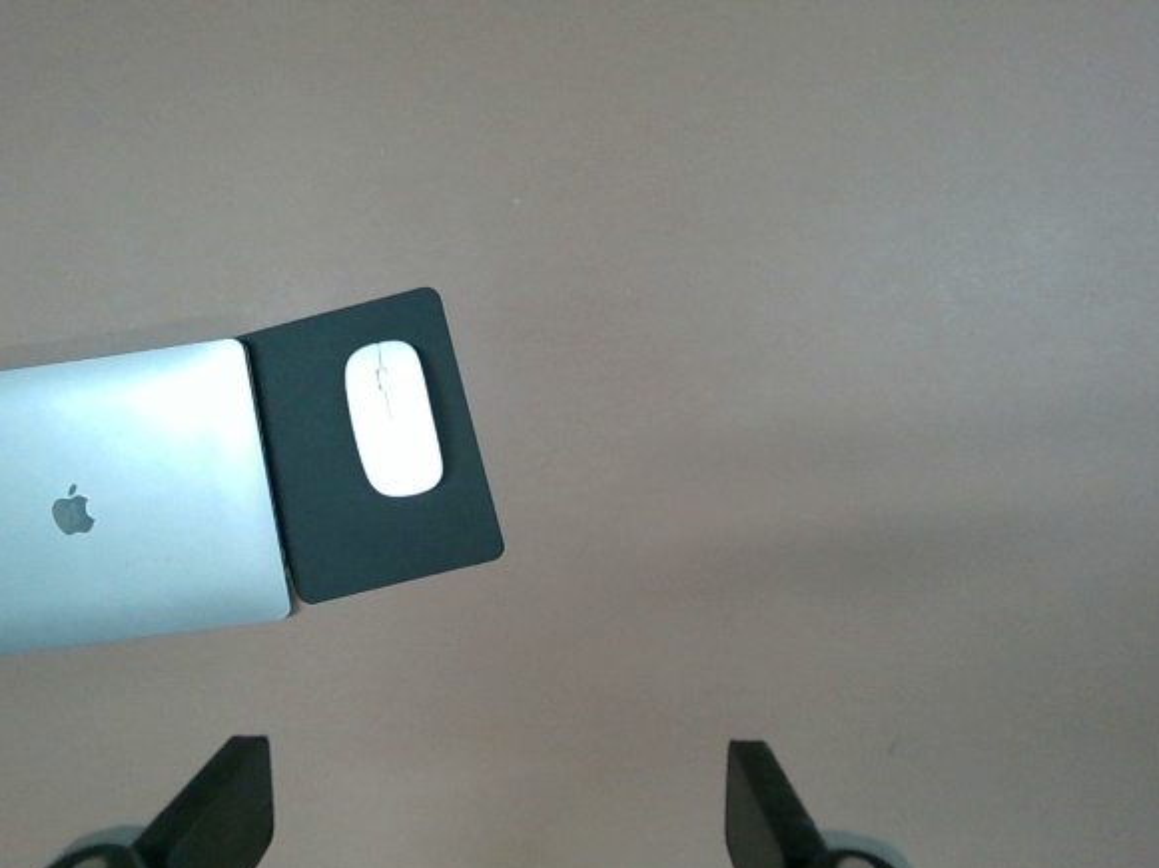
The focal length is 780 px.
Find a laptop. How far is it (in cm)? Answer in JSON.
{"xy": [86, 499], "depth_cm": 57.5}
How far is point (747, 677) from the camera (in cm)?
59.7
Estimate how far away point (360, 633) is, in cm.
59.3
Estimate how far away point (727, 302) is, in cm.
56.3
